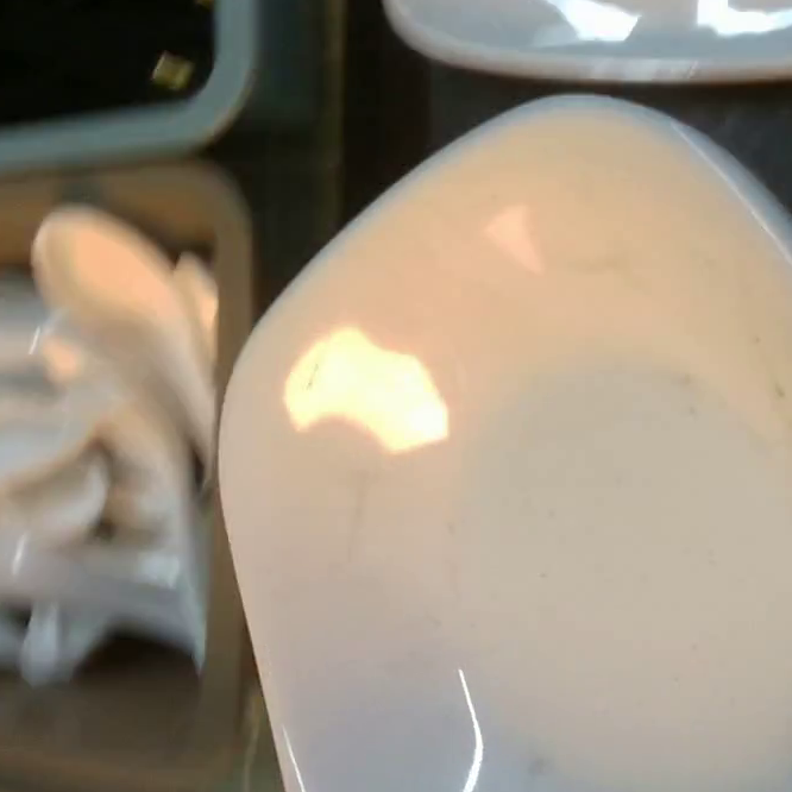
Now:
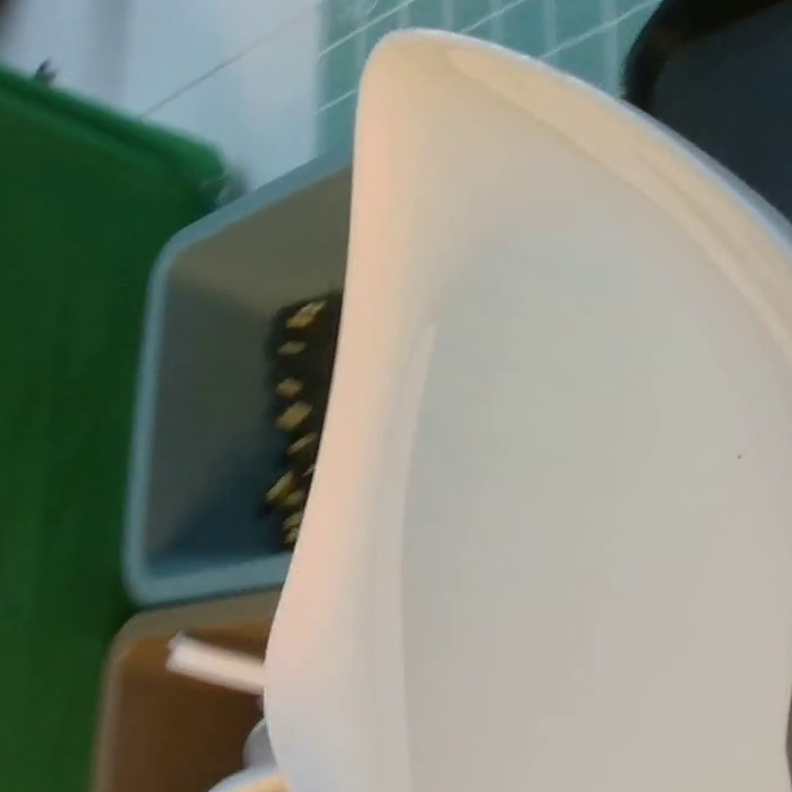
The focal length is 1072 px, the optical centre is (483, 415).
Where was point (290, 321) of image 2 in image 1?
out of view
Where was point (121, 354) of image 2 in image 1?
out of view
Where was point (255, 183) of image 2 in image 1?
out of view
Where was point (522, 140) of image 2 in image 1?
out of view
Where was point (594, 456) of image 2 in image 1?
out of view
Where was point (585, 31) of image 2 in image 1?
out of view
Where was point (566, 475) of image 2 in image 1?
out of view
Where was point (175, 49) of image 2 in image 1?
out of view
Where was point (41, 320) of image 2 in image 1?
out of view
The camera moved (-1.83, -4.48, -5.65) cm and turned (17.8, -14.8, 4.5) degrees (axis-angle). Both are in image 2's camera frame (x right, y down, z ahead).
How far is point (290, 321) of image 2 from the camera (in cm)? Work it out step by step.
Match in image 1: out of view, so can't triangulate
Estimated depth ≈ 68.9 cm
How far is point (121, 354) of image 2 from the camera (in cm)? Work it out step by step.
Match in image 1: out of view, so can't triangulate
Estimated depth ≈ 63.5 cm
